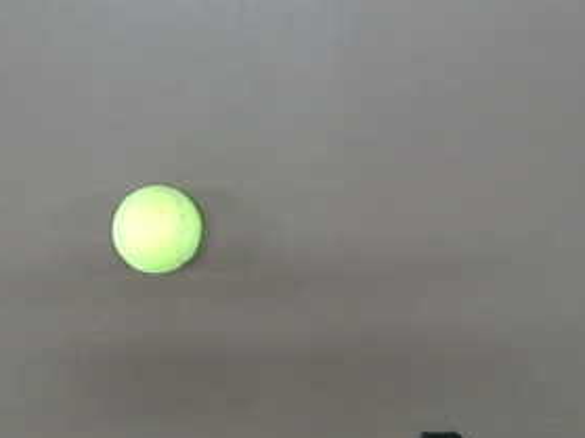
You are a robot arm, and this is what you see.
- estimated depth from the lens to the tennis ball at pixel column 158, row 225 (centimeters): 59
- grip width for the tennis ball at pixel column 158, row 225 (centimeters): 6
